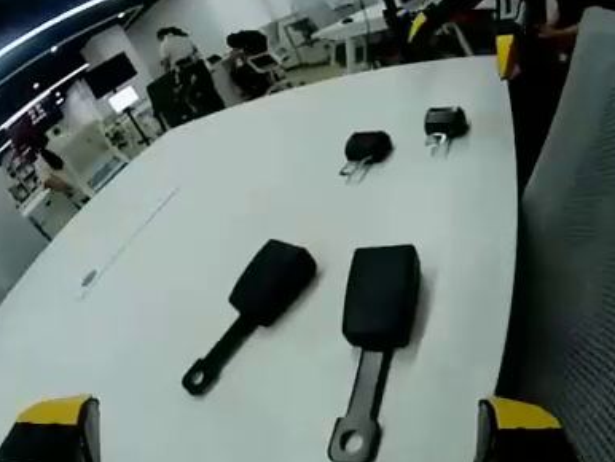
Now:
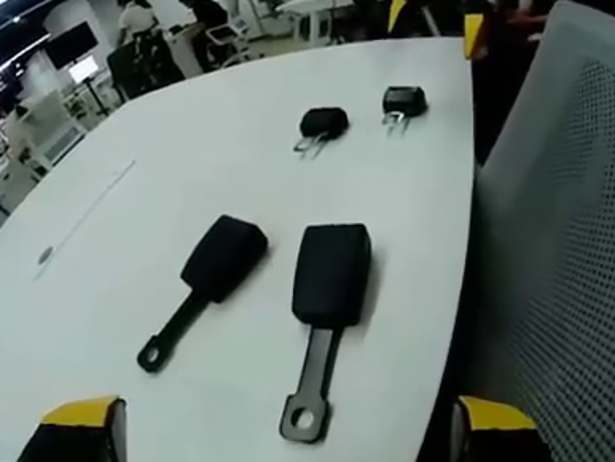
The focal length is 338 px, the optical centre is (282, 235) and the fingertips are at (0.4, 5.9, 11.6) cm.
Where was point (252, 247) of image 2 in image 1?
[301, 271]
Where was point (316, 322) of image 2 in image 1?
[366, 345]
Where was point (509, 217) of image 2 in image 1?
[554, 233]
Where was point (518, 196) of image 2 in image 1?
[562, 212]
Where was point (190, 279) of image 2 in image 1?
[238, 303]
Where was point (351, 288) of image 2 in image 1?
[402, 308]
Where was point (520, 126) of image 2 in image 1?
[559, 138]
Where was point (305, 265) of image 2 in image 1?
[354, 287]
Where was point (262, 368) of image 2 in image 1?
[310, 392]
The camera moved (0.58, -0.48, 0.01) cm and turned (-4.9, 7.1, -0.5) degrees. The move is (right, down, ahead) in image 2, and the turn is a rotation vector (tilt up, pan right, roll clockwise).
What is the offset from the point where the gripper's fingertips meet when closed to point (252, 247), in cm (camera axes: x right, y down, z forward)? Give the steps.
In image 1: (301, 271)
Lens distortion: small
With the camera's turn undone = (301, 271) rotated by (4.9, -7.1, 0.5) degrees = (259, 242)
Disparity in x = 259 − 252 = 7 px, too small to triangulate
Depth ≈ 29.2 cm
Right of the camera = (x − centre x) × depth ÷ focal length = (252 − 282) × 29.2 ÷ 338 = -2.6 cm
Down from the camera = (y − centre y) × depth ÷ focal length = (247 − 235) × 29.2 ÷ 338 = 1.0 cm
From the fingertips = (right, down, depth) − fingertips = (-2.6, 1.0, 29.2) − (0.4, 5.9, 11.6) = (-3.0, -4.9, 17.6) cm
Between the fingers? no
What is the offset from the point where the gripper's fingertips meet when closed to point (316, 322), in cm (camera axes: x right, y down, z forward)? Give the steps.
In image 1: (366, 345)
Lens distortion: too large to triangulate
Depth ≈ 23.0 cm
Right of the camera ≈ 2.3 cm
Down from the camera ≈ 6.1 cm
From the fingertips = (right, down, depth) − fingertips = (2.3, 6.1, 23.0) − (0.4, 5.9, 11.6) = (1.9, 0.2, 11.4) cm
Between the fingers? no
